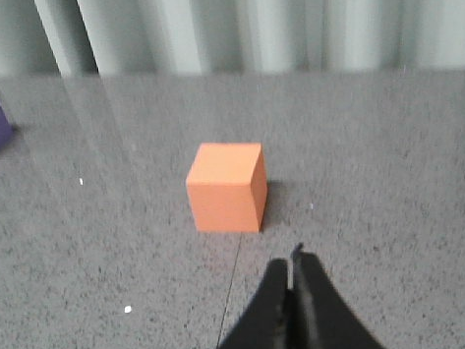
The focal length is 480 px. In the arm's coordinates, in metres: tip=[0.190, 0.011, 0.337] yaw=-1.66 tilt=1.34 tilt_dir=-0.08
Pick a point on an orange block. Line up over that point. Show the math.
Orange block: at (225, 181)
Going straight down, the gripper lands: below the picture
Gap right in the picture ≈ -0.065 m
Gap up in the picture ≈ 0.262 m
Picture right, in the arm's axes = (cos(yaw), sin(yaw)) = (cos(-1.66), sin(-1.66)) = (-0.089, -0.996)
Picture up, in the arm's axes = (-sin(yaw), cos(yaw)) = (0.996, -0.089)
Move = gap right × picture right + gap up × picture up = -0.065 × (-0.089, -0.996) + 0.262 × (0.996, -0.089) = (0.267, 0.041) m
Goal = tip + move = (0.190, 0.011) + (0.267, 0.041) = (0.457, 0.052) m
Distance to move = √(0.267² + 0.041²) = 0.270 m
Lined up already (within 0.02 m)? 0.270 ≥ 0.02, so no
